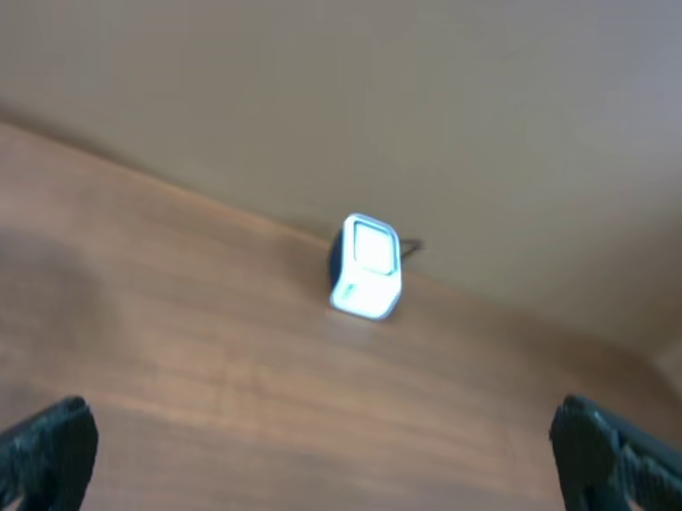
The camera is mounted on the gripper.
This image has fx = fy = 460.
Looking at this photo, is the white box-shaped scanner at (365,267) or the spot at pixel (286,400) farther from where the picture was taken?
white box-shaped scanner at (365,267)

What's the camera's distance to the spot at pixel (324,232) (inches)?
29.9

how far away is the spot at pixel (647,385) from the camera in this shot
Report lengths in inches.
37.2

